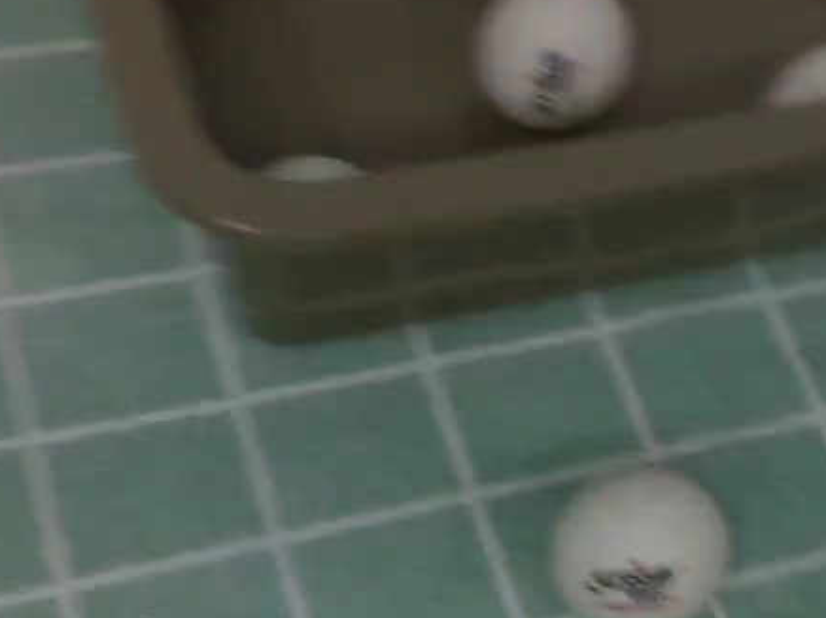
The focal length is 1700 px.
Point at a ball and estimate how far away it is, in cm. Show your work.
Position in the image: (641, 537)
Edge pixels: (563, 512), (717, 589)
Apparent size = √((717 - 563)² + (589 - 512)²) = 172 px
True size ≈ 3.5 cm
Distance = focal length × true size / apparent size = 1700 × 3.5 / 172 = 34.6 cm
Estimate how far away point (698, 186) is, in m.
0.30
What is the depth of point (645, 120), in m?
0.41
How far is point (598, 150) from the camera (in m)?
0.30
